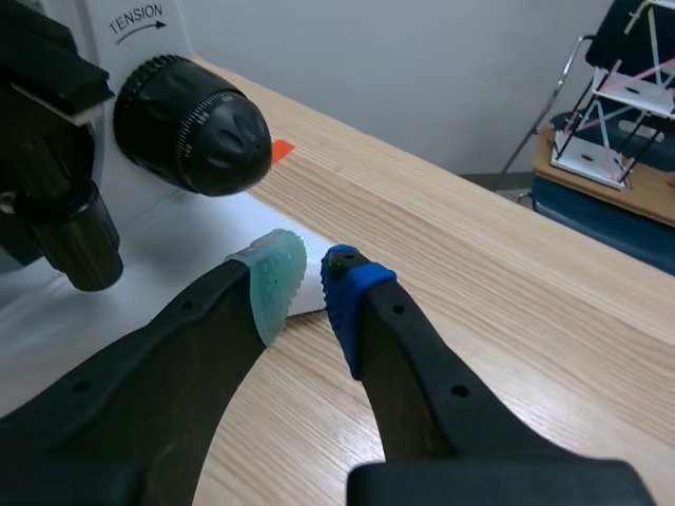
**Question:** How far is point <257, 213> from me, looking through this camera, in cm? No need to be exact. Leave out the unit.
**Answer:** 26

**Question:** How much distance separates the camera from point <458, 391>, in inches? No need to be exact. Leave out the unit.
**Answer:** 3

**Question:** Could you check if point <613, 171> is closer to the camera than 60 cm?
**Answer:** No.

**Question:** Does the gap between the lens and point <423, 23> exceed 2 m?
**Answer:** No.

